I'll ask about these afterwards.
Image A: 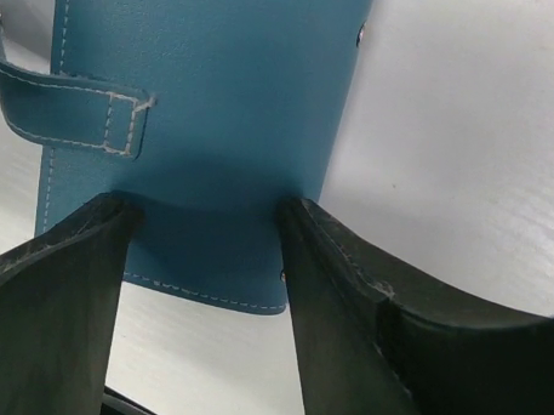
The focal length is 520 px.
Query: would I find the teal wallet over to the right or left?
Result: left
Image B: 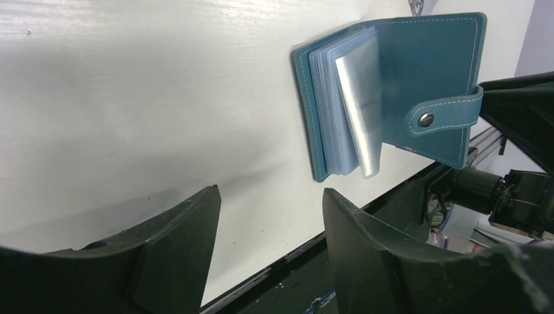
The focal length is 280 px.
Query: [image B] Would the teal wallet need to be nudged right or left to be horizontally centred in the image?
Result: left
